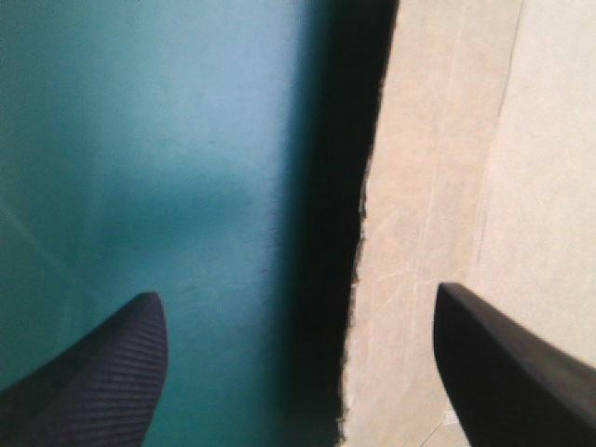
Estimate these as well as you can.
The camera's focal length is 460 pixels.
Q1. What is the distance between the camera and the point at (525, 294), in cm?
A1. about 26.2 centimeters

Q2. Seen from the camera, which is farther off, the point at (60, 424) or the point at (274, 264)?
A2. the point at (274, 264)

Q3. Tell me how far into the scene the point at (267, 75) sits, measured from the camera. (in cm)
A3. about 17.4 centimeters

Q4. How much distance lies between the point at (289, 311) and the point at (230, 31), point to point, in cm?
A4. about 11.4 centimeters

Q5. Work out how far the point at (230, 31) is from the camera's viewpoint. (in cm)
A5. about 16.3 centimeters

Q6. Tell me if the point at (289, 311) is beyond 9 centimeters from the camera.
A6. yep

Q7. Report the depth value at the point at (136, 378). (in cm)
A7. about 9.9 centimeters

